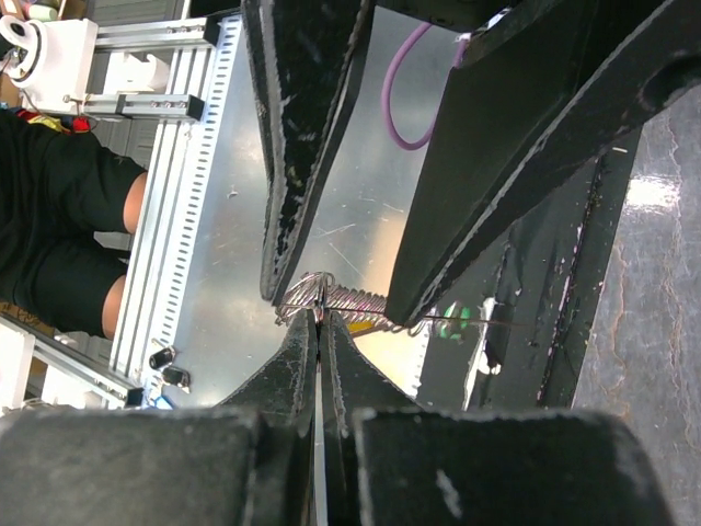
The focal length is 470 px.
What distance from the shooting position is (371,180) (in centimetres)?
53.5

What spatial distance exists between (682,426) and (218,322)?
1.651 ft

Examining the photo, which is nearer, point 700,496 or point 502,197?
point 502,197

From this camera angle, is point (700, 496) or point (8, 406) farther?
point (8, 406)

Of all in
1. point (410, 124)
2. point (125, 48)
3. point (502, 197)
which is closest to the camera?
point (502, 197)

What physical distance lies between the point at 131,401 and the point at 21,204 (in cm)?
49.8

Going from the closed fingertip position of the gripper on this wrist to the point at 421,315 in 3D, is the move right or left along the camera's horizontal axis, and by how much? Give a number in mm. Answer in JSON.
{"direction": "right", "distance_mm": 27}

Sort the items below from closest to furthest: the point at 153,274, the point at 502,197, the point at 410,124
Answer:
the point at 502,197 < the point at 410,124 < the point at 153,274

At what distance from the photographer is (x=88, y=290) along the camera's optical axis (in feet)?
2.869

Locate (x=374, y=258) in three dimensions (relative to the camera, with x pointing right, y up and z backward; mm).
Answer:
(25, 6, -528)

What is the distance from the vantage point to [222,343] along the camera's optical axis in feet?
2.021

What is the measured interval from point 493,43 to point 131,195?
2.756ft

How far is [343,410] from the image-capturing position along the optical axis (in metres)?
0.074

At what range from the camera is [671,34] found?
65 mm

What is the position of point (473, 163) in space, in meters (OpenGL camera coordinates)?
(0.025, 0.021, -0.099)

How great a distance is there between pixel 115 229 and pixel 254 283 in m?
0.443

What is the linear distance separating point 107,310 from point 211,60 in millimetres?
497

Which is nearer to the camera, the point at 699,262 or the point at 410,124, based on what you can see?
the point at 699,262

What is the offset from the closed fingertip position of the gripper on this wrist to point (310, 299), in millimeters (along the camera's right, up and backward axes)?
(-3, 6, 0)

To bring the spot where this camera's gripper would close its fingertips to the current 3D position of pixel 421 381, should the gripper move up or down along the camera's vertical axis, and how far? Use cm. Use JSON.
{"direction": "down", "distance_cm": 10.5}

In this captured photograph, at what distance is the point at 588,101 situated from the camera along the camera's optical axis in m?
0.075

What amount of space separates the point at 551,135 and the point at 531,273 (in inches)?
15.73

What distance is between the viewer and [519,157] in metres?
0.085

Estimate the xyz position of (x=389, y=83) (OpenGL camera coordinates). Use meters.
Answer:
(0.042, 0.196, -0.519)

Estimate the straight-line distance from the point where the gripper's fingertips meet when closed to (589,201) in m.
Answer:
0.376

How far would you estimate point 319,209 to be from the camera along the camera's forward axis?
0.563m

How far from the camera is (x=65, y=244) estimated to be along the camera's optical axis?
925 mm
